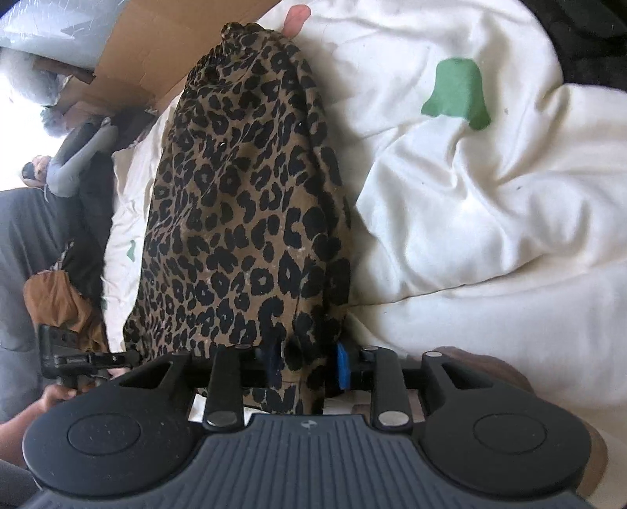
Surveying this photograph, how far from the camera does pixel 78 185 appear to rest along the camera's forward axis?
54.6 centimetres

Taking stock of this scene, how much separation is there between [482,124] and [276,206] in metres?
0.125

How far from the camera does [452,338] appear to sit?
0.115m

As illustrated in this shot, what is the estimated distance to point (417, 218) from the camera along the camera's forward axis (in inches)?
5.21

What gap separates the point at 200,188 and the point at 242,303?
0.124 m

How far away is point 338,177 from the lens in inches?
5.84

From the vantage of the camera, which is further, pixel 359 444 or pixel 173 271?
pixel 173 271

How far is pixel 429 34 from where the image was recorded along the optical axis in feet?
0.434

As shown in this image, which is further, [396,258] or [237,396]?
[396,258]

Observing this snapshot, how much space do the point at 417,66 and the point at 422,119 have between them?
4.4cm

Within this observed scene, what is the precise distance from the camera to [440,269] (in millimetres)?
123

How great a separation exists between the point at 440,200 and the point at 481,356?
2.92 inches

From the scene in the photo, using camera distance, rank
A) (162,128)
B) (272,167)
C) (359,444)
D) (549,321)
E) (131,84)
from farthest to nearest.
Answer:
(131,84) > (162,128) > (272,167) > (549,321) > (359,444)

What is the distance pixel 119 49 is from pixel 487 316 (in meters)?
0.737

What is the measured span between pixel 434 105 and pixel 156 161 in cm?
45.7

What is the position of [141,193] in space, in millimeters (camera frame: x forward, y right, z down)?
(452, -306, -124)

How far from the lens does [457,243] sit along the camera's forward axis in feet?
0.388

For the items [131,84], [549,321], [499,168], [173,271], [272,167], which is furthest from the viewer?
[131,84]

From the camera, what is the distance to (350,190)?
14.8 cm

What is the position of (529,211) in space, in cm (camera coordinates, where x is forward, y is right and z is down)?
(9.6, 9.3, -2.1)

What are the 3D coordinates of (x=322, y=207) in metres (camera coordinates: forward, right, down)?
(0.144, 0.006, -0.027)

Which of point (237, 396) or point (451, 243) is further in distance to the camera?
point (451, 243)

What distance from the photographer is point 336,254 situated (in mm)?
138
